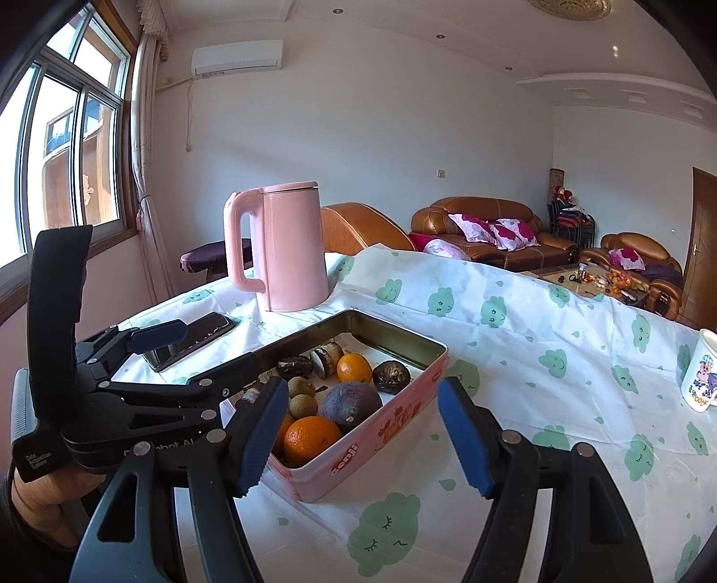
Query: So is the point at <153, 340> further from the camera than 0.08 m, would you say?
Result: yes
Query: What's the depth to the point at <473, 195>? Roughly is fine. Answer in a sentence.
Result: It's about 2.96 m away.
Query: I want to know how far the point at <451, 115> is from the camera. Roughly is fine. Tell me briefly.
Result: 2.46 m.
Query: Say which is nearer to the lens: the point at <289, 260> or the point at <535, 235>. Answer in a sentence.
Result: I'd say the point at <289, 260>.
Query: Is the point at <382, 277> nearer the camera than the point at <522, 315> is?
Result: no
Query: Measure the point at <153, 340> to the point at <289, 260>, straight line. Roughly is fine. Tell me briefly.
Result: Roughly 0.29 m in a straight line.
